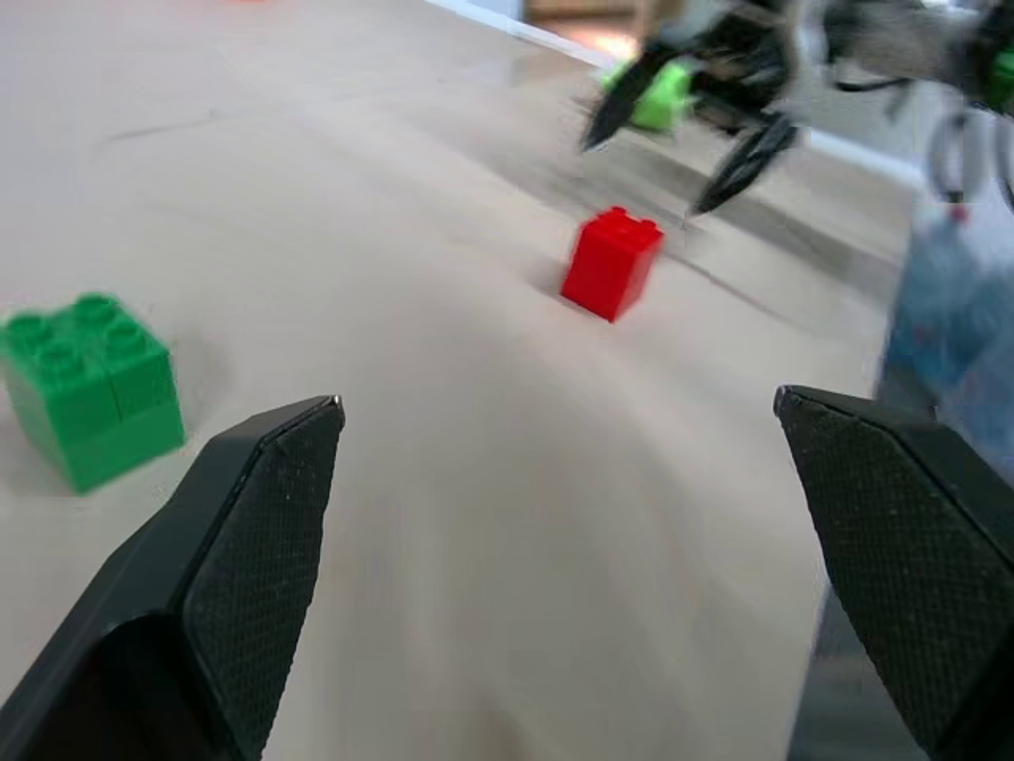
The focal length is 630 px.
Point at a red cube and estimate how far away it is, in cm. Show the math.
Position in the image: (613, 263)
Edge pixels: (589, 312), (630, 215)
Apparent size = √((630 − 589)² + (312 − 215)²) = 105 px
Real size ≈ 4.8 cm
Distance from the camera = focal length × real size ÷ apparent size = 630 × 4.8 ÷ 105 = 28.8 cm
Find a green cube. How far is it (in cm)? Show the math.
Position in the image: (89, 384)
Edge pixels: (56, 309), (134, 469)
Apparent size = √((134 − 56)² + (469 − 309)²) = 178 px
Real size ≈ 4.8 cm
Distance from the camera = focal length × real size ÷ apparent size = 630 × 4.8 ÷ 178 = 17.0 cm
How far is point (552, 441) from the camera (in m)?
0.223
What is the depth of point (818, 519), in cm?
9.0
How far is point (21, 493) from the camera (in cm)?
16.7
